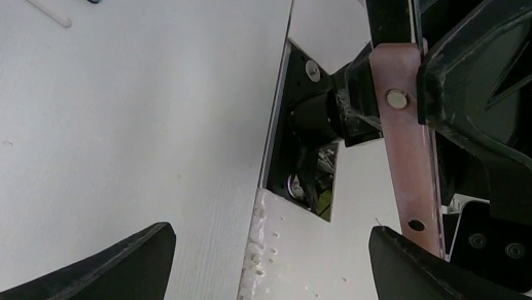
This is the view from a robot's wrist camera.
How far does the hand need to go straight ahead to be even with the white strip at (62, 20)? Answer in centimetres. Around 20.7 centimetres.
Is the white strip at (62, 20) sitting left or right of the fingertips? Left.
